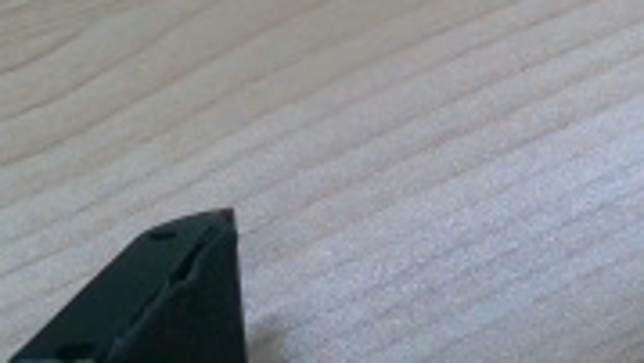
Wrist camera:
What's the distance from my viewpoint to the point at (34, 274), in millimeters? 118mm
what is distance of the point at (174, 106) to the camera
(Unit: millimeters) 132mm
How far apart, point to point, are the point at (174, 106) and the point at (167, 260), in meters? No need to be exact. 0.06m
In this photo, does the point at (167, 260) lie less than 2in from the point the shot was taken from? no
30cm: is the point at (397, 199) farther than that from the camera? no
